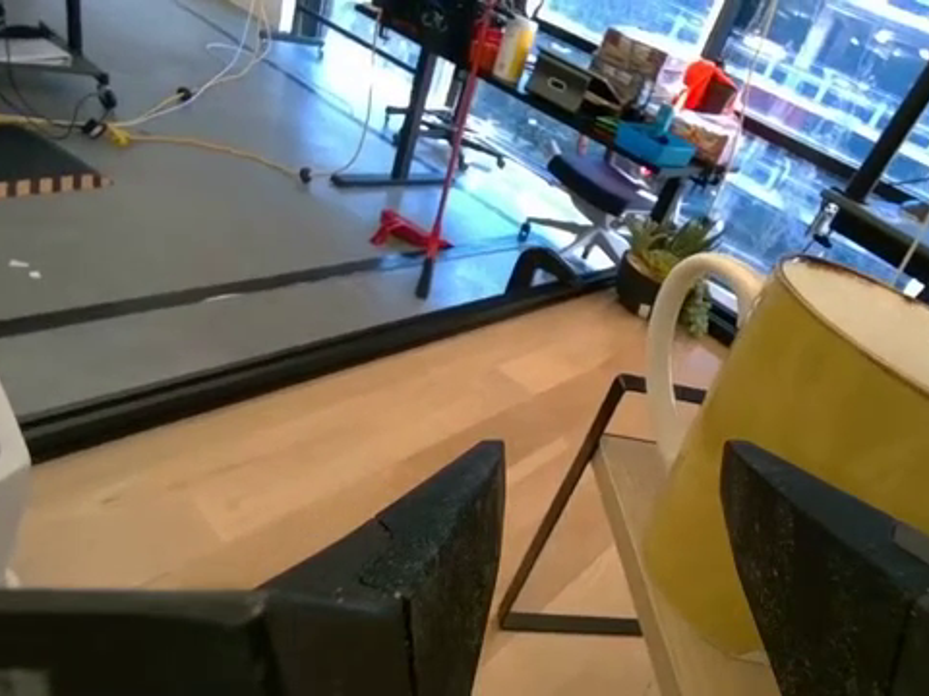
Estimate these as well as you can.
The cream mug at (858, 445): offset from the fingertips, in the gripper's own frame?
7 centimeters to the right, 2 centimeters down and 5 centimeters forward

